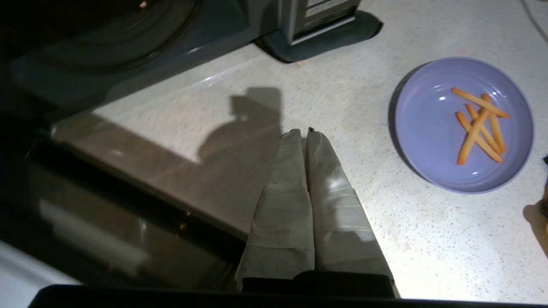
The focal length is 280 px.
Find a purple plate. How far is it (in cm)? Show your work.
Position in the image: (430, 133)
Edges: (397, 103), (531, 147)
Apparent size = √((531 − 397)² + (147 − 103)²) = 141 px
Actual size ≈ 19.6 cm
Depth = focal length × actual size ÷ apparent size = 280 × 19.6 ÷ 141 = 38.9 cm
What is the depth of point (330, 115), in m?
0.399
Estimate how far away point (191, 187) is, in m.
0.388
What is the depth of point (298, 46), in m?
0.391
